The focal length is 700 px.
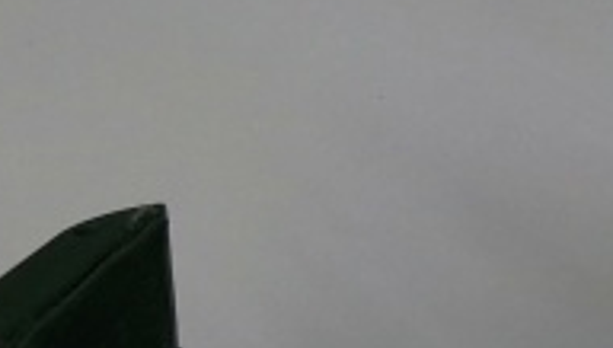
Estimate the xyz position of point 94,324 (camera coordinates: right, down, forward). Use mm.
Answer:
(-21, 15, 73)

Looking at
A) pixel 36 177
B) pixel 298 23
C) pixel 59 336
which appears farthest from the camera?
pixel 298 23

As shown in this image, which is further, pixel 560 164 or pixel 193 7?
pixel 193 7

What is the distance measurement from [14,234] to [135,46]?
8.3cm

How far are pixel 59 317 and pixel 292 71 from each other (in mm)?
179

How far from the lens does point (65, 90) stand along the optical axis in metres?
0.26

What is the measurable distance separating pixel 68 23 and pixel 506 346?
20.7 centimetres

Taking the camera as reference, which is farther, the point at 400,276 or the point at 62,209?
the point at 62,209

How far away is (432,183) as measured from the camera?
0.649 ft

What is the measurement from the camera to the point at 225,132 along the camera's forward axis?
0.23 m

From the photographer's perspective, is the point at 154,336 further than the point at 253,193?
No

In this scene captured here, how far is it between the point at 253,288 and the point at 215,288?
0.035 feet

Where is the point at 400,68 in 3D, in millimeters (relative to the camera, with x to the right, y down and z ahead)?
(32, -35, 231)

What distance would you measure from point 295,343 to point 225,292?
0.085ft

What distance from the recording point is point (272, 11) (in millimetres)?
263

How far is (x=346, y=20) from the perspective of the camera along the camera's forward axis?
0.826 ft

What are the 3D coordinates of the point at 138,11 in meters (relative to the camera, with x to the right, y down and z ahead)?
(-0.062, -0.062, 0.280)

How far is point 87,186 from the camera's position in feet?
0.74

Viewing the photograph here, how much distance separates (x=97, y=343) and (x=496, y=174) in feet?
0.47

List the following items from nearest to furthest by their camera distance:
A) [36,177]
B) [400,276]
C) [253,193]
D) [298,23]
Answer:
1. [400,276]
2. [253,193]
3. [36,177]
4. [298,23]

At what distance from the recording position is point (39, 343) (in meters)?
0.07

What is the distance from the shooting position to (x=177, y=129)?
23.4 centimetres

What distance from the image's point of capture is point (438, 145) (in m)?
0.21
